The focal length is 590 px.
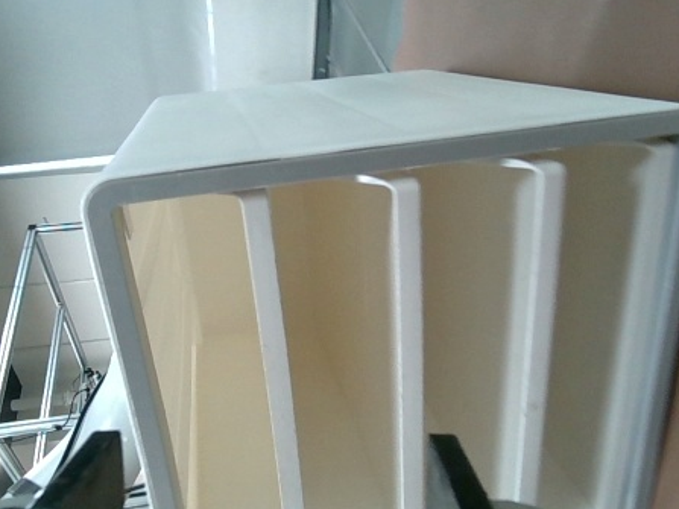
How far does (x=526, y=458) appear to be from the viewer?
0.332 m

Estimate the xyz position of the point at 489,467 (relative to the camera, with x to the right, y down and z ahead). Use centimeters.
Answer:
(9.3, 13.2, 36.9)

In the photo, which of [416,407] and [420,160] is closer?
[420,160]

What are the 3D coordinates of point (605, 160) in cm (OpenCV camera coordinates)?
(13.7, -4.9, 30.9)

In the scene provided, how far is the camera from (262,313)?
0.863 feet

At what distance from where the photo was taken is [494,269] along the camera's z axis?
0.326 m

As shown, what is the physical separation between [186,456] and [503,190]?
23.8cm

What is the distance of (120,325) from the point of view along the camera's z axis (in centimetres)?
25.2

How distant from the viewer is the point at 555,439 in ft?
1.272

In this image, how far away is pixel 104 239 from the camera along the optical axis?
0.772 ft

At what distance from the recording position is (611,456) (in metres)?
0.373

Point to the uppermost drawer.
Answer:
[192, 382]

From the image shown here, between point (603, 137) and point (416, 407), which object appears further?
point (416, 407)

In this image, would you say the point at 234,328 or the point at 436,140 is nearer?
the point at 436,140

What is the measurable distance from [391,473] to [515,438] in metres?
0.073

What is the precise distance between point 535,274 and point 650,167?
0.262ft

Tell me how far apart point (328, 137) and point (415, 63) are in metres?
0.436

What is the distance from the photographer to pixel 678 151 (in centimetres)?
29.2
